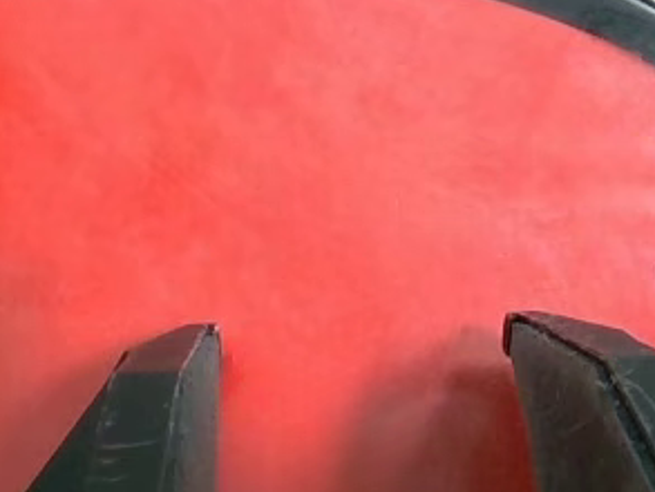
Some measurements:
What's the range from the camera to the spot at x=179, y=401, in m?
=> Looks like 0.082 metres.
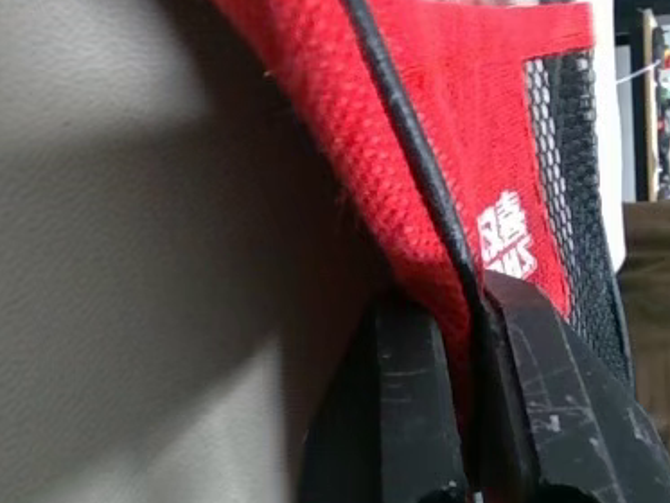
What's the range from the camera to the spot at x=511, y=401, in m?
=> Looks like 0.068 metres.
